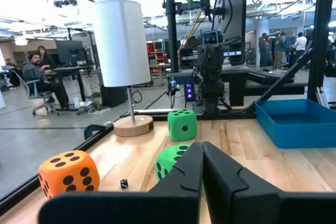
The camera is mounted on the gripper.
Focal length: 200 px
- the orange-red die at (68, 174) lateral position vs fingertips: left by 208 mm
- forward gripper travel left to the orange-red die at (68, 174): 191 mm
